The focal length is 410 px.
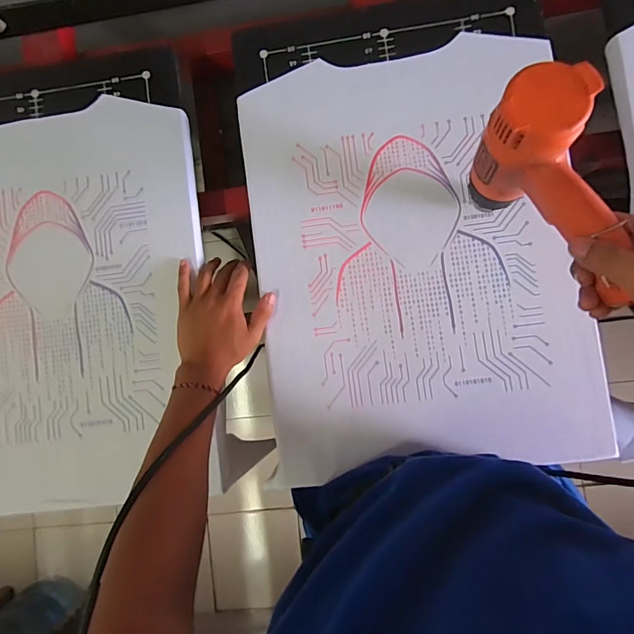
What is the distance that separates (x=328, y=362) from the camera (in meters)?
0.531

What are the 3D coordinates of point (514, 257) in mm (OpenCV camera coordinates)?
(244, -75, 510)

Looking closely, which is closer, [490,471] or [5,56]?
[490,471]

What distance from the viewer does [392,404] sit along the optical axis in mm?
529

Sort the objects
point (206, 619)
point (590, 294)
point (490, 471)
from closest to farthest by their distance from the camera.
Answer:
1. point (590, 294)
2. point (490, 471)
3. point (206, 619)

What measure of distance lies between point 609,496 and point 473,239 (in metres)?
0.356

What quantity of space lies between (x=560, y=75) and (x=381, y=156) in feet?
0.824

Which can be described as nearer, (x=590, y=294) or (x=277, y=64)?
(x=590, y=294)

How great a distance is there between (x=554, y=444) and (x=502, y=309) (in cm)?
16.7

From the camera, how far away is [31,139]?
540mm

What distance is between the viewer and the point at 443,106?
503mm

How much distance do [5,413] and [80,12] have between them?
0.554 m

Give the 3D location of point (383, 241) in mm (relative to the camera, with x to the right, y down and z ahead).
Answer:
(84, -98, 515)

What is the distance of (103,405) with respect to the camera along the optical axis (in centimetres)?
56.1

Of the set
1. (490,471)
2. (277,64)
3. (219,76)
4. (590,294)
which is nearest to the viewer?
(590,294)

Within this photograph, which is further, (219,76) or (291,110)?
(219,76)

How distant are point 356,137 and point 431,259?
0.605ft

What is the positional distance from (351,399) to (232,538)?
4.293ft

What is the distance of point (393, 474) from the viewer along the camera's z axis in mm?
406

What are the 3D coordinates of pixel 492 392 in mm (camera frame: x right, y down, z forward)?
(214, 89, 520)

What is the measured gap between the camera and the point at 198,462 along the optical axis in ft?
1.407

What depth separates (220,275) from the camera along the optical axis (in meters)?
0.531

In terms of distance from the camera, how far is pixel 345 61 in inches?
20.01
